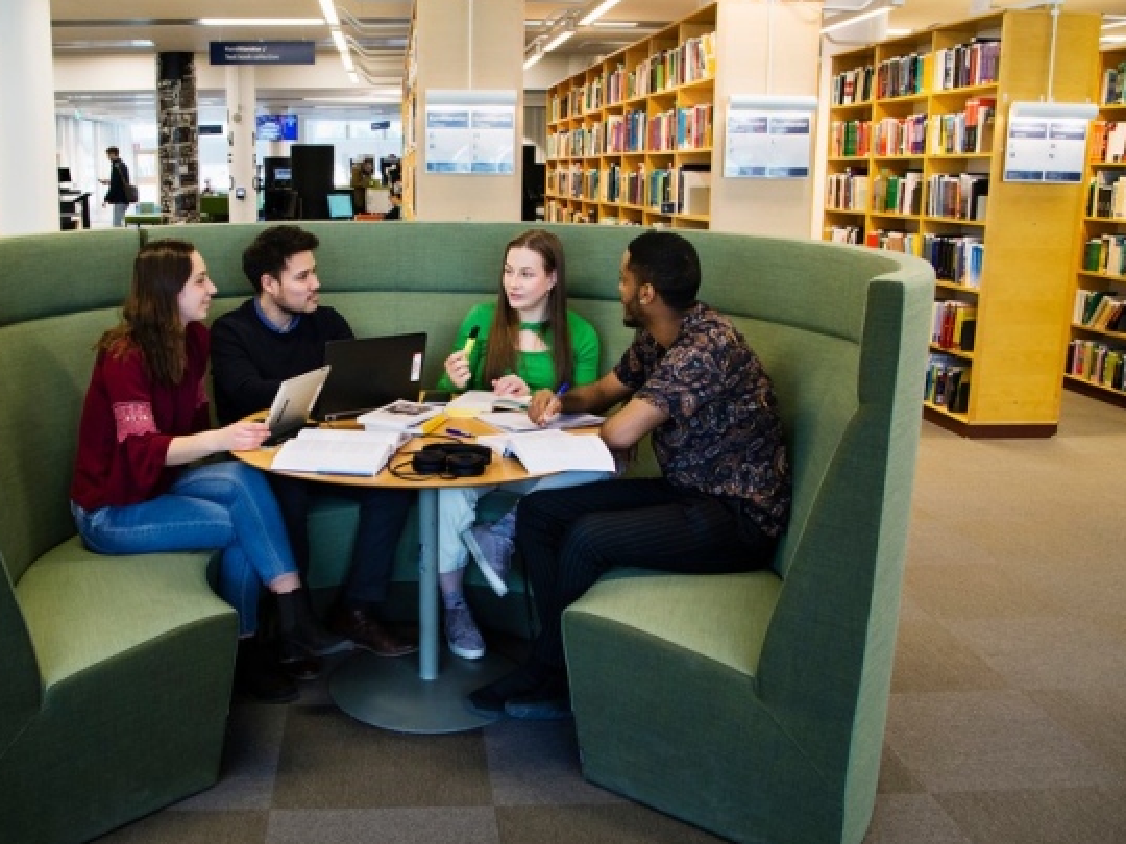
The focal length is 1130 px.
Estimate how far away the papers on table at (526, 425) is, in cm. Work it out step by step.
Edges: (477, 417), (601, 423)
Actual size ~ 33.9 cm
Size in pixels = sqrt((601 - 477)**2 + (423 - 417)**2) = 124 px
Depth = focal length * actual size / size in pixels = 1130 * 33.9 / 124 = 308.9 cm
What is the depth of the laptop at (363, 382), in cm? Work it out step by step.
Edges: (312, 417), (427, 335)
Actual size ~ 39.7 cm
Size in pixels = sqrt((427 - 312)**2 + (417 - 335)**2) = 141 px
Depth = focal length * actual size / size in pixels = 1130 * 39.7 / 141 = 318.2 cm
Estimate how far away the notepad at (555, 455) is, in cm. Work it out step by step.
Edges: (478, 441), (600, 437)
Actual size ~ 29.4 cm
Size in pixels = sqrt((600 - 478)**2 + (441 - 437)**2) = 122 px
Depth = focal length * actual size / size in pixels = 1130 * 29.4 / 122 = 272.3 cm
